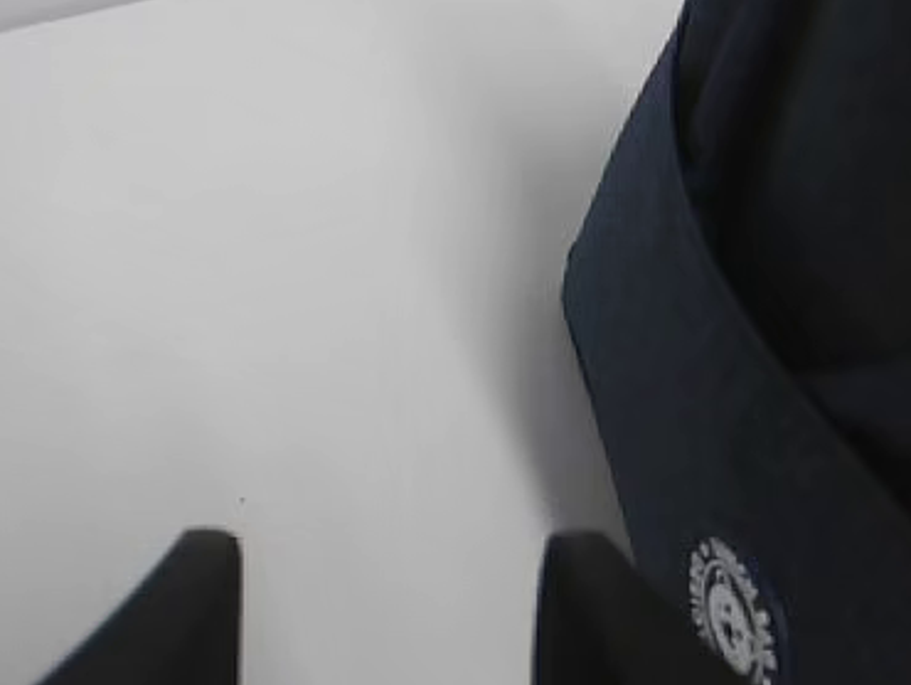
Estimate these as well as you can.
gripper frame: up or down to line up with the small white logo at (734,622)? down
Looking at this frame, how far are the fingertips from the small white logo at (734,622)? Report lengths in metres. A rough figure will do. 0.15m
